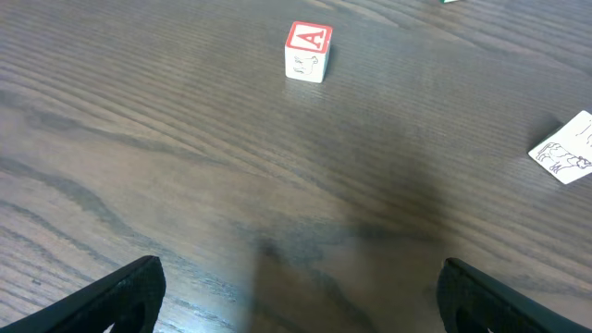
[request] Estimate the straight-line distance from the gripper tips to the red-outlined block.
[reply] ~7.1 inches
